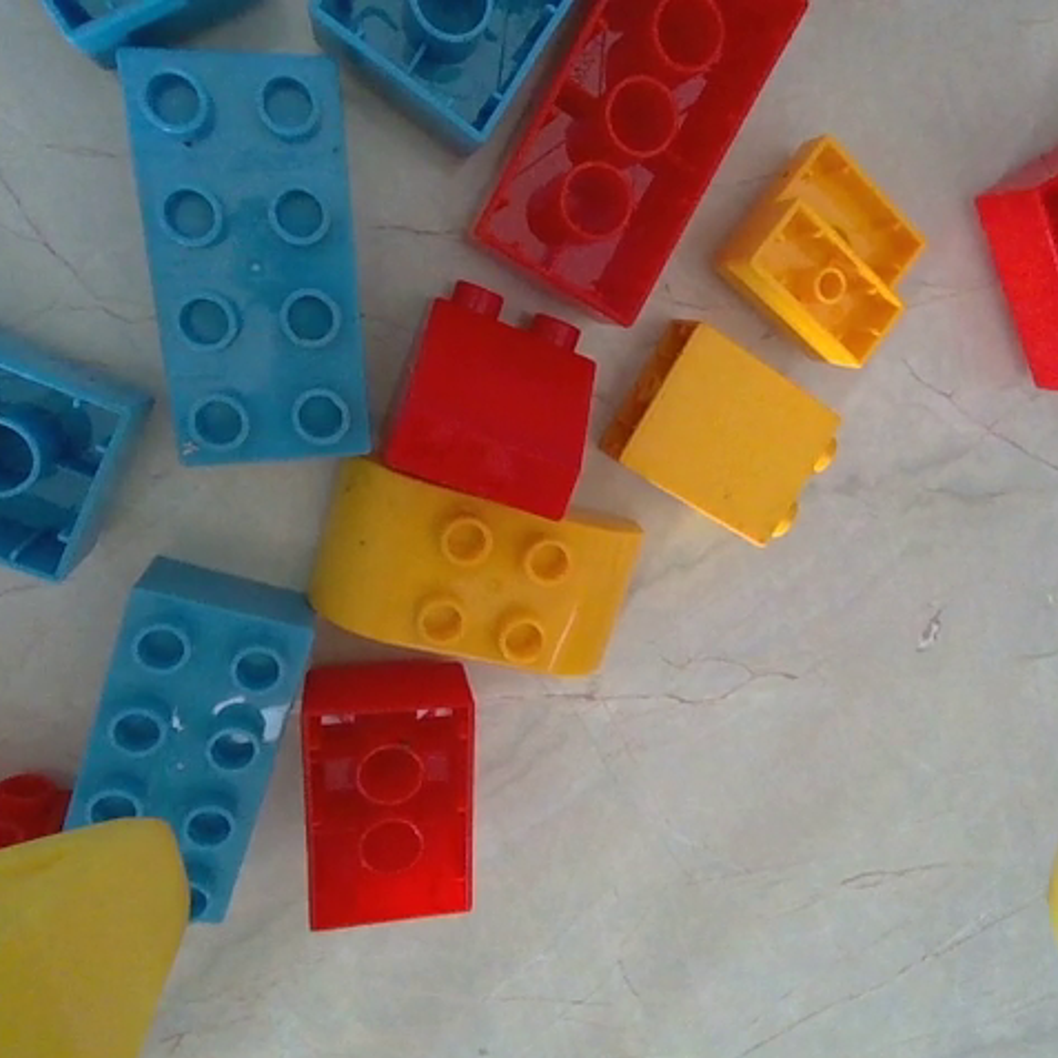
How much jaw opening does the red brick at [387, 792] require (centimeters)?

About 3.2cm across.

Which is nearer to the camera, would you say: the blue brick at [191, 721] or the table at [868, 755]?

The blue brick is closer.

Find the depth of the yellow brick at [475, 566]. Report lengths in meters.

I'd say 0.162m.

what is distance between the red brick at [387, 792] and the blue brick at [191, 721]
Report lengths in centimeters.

I get 3.8cm.

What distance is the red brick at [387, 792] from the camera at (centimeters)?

Estimated at 16.7cm.

